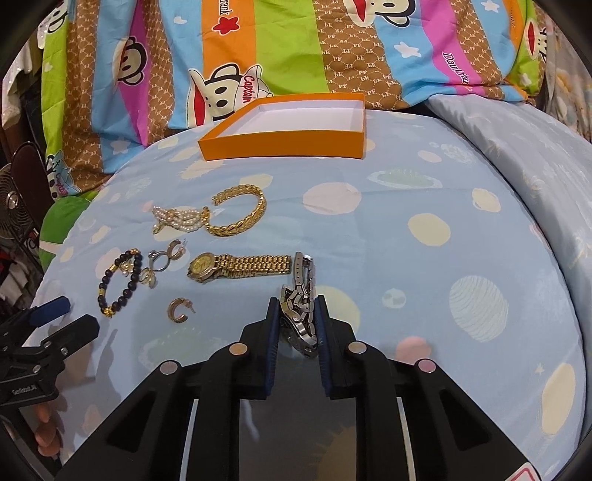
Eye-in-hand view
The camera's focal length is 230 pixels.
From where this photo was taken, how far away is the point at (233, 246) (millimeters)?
about 168 millimetres
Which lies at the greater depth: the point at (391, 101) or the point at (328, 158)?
the point at (391, 101)
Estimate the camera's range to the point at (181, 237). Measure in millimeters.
about 185 millimetres
